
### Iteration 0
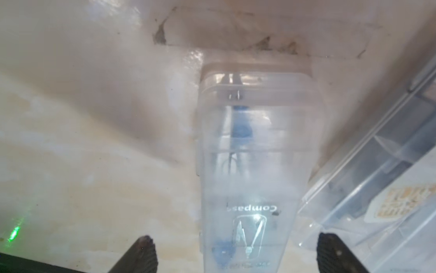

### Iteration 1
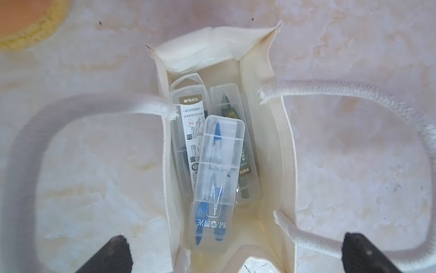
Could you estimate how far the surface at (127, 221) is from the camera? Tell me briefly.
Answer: Roughly 34.3 cm from the viewpoint.
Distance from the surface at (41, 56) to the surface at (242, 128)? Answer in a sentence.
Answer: I'd say 26.0 cm.
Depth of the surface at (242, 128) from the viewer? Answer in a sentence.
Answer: That's 27.8 cm.
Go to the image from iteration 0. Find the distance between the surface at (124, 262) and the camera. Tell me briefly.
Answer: Close to 8.7 cm.
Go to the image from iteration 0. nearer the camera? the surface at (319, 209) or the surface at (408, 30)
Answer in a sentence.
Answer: The surface at (408, 30) is nearer.
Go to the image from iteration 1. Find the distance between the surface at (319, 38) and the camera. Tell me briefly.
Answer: Roughly 39.1 cm from the viewpoint.
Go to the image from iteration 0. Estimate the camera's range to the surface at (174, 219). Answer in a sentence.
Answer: I'd estimate 14.3 cm.
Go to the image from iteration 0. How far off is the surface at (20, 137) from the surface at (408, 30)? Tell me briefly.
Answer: About 14.1 cm.
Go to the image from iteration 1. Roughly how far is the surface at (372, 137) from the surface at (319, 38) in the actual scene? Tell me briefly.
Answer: About 17.4 cm.
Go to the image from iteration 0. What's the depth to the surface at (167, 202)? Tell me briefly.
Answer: Looks like 13.3 cm.
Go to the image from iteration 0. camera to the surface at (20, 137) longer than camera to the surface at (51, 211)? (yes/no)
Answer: No
